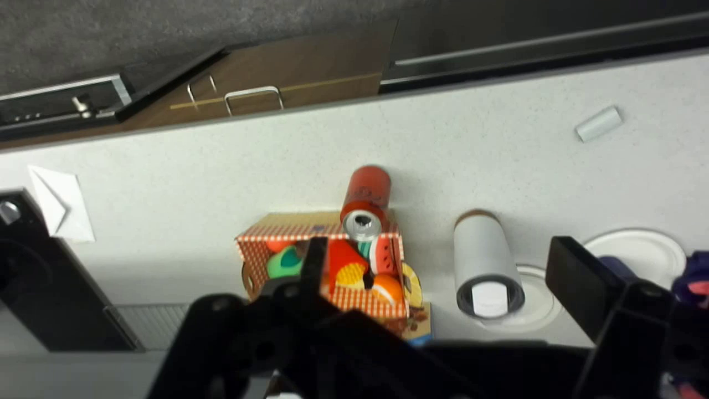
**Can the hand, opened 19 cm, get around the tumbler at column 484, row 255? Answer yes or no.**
yes

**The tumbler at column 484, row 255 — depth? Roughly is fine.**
~0.56 m

